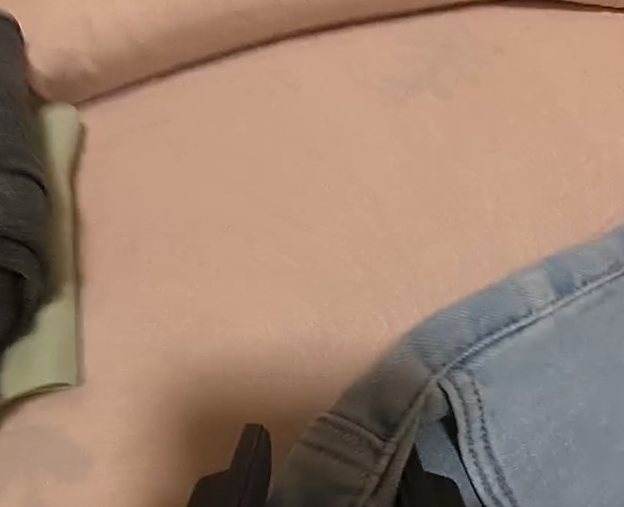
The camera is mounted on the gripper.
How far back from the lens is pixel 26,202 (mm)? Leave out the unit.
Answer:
156
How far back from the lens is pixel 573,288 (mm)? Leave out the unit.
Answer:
148
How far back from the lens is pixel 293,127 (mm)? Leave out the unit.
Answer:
231
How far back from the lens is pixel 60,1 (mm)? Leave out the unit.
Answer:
234
